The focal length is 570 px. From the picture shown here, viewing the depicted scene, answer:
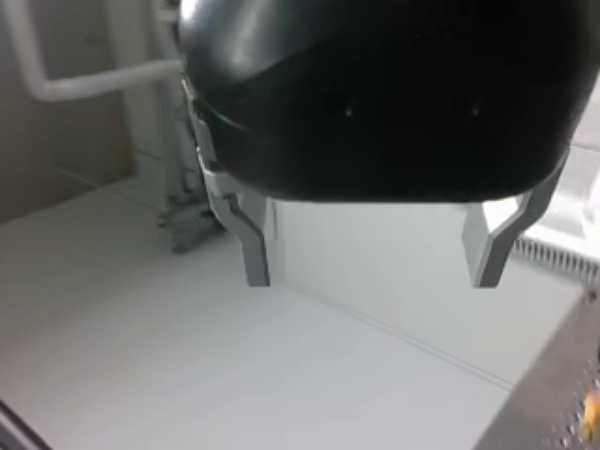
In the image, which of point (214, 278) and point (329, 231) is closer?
point (329, 231)

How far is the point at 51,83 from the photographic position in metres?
1.438

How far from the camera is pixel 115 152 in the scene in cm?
248.5

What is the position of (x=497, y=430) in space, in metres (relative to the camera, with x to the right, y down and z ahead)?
(0.184, 0.191, 0.519)

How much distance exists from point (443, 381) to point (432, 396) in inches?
2.74

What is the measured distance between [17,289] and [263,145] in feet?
6.650

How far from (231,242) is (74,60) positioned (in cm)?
98.3

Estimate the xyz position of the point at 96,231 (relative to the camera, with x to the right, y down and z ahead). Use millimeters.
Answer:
(-769, 26, 2206)

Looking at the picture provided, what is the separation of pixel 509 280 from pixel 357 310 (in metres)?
0.512

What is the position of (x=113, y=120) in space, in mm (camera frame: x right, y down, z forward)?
(-772, -431, 2422)

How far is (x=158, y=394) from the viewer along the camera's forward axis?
148.3 centimetres

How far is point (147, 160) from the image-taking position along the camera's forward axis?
2482 millimetres

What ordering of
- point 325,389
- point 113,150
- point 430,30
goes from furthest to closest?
point 113,150 > point 325,389 > point 430,30

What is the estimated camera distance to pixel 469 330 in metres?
1.501

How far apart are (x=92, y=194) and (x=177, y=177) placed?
709 millimetres

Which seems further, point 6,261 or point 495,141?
point 6,261

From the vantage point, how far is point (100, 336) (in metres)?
1.680

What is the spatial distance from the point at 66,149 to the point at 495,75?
8.091ft

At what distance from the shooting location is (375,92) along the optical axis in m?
0.079

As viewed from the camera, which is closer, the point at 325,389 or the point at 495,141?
the point at 495,141

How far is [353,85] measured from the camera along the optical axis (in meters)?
0.078

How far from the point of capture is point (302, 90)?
0.079 metres

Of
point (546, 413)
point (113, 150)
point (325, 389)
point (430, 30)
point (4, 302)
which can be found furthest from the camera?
point (113, 150)
